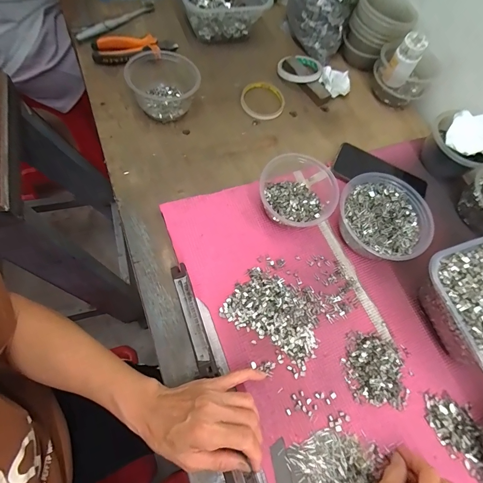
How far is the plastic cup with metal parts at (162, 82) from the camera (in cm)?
52.6
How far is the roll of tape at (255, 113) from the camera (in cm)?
58.2
